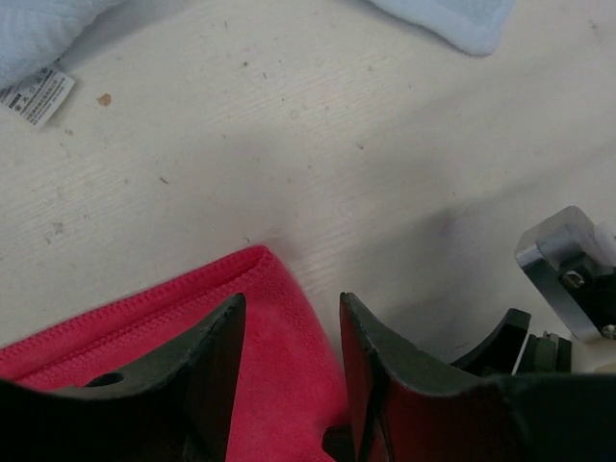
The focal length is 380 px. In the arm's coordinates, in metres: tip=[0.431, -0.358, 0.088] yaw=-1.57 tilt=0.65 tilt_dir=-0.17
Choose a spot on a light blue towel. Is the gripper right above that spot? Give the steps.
Light blue towel: at (469, 23)
Going straight down, the gripper lands at: (282, 252)
Gap right in the image ≈ 0.099 m
Gap up in the image ≈ 0.125 m
Image right, in the arm's axes = (cos(yaw), sin(yaw)) = (cos(-1.57), sin(-1.57)) = (0.001, -1.000)
Image up, in the arm's axes = (-sin(yaw), cos(yaw)) = (1.000, 0.001)
Move = gap right × image right + gap up × image up = 0.099 × (0.001, -1.000) + 0.125 × (1.000, 0.001) = (0.125, -0.099) m
Target = tip + move = (0.431, -0.358) + (0.125, -0.099) = (0.556, -0.457) m
Distance to move = √(0.125² + (-0.099)²) = 0.159 m
Lined up (within 0.02 m)? 0.159 ≥ 0.02, so no
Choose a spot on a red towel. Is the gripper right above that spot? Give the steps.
Red towel: at (290, 397)
Going straight down, the gripper lands at: (282, 252)
Gap right in the image ≈ 0.003 m
Gap up in the image ≈ -0.088 m
Image right, in the arm's axes = (cos(yaw), sin(yaw)) = (cos(-1.57), sin(-1.57)) = (0.001, -1.000)
Image up, in the arm's axes = (-sin(yaw), cos(yaw)) = (1.000, 0.001)
Move = gap right × image right + gap up × image up = 0.003 × (0.001, -1.000) + (-0.088) × (1.000, 0.001) = (-0.088, -0.003) m
Target = tip + move = (0.431, -0.358) + (-0.088, -0.003) = (0.343, -0.361) m
Distance to move = √((-0.088)² + (-0.003)²) = 0.088 m
Lined up (within 0.02 m)? 0.088 ≥ 0.02, so no
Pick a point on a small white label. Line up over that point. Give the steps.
Small white label: at (35, 98)
Going straight down, the gripper lands at: (282, 252)
Gap right in the image ≈ -0.119 m
Gap up in the image ≈ 0.080 m
Image right, in the arm's axes = (cos(yaw), sin(yaw)) = (cos(-1.57), sin(-1.57)) = (0.001, -1.000)
Image up, in the arm's axes = (-sin(yaw), cos(yaw)) = (1.000, 0.001)
Move = gap right × image right + gap up × image up = -0.119 × (0.001, -1.000) + 0.080 × (1.000, 0.001) = (0.080, 0.119) m
Target = tip + move = (0.431, -0.358) + (0.080, 0.119) = (0.511, -0.239) m
Distance to move = √(0.080² + 0.119²) = 0.143 m
Lined up already (within 0.02 m)? 0.143 ≥ 0.02, so no
